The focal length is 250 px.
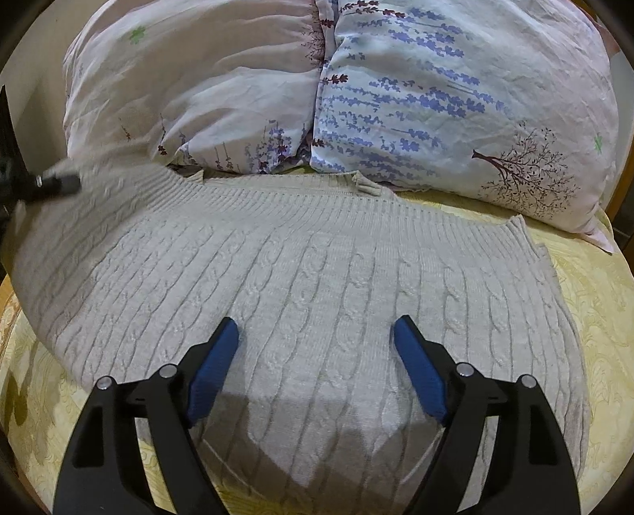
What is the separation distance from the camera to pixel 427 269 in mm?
134

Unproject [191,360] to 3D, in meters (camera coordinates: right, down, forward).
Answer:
(-0.046, 0.037, 0.076)

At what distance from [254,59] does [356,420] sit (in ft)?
0.943

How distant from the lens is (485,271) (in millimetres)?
130

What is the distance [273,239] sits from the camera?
0.507ft

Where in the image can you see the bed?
(590,286)

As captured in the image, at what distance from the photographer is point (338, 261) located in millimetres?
140

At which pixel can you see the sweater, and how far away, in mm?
[301,286], 128 mm

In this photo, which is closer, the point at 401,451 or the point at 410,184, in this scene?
the point at 401,451

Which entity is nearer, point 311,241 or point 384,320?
point 384,320

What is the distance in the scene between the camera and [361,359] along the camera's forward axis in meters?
0.101

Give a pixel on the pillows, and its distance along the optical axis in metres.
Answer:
[438, 97], 0.152 metres

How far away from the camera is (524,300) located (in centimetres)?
11.0

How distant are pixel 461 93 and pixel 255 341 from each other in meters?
0.227

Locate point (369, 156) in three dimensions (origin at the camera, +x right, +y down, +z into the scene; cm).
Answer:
(4.6, -8.9, 20.3)

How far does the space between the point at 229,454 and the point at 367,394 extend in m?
0.064

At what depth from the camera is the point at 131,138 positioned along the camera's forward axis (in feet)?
0.716

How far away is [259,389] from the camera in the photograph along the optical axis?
0.092 m

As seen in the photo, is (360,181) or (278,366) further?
(360,181)

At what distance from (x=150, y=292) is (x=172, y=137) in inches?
7.90
